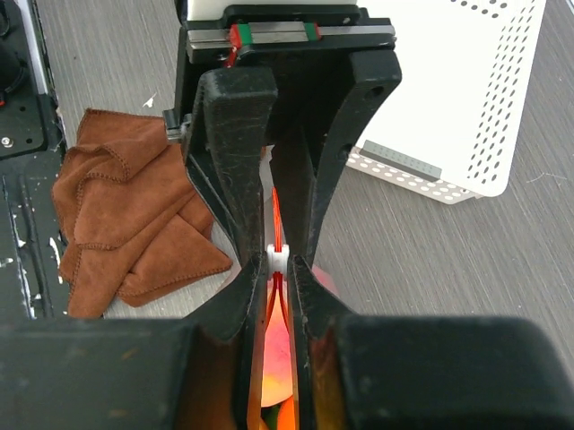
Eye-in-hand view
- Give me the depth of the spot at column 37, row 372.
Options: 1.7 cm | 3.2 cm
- 3.2 cm
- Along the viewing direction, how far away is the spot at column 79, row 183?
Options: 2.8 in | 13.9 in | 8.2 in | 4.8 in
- 13.9 in
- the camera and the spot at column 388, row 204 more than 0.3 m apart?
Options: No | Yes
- Yes
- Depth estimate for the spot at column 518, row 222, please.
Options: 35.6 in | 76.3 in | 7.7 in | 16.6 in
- 16.6 in
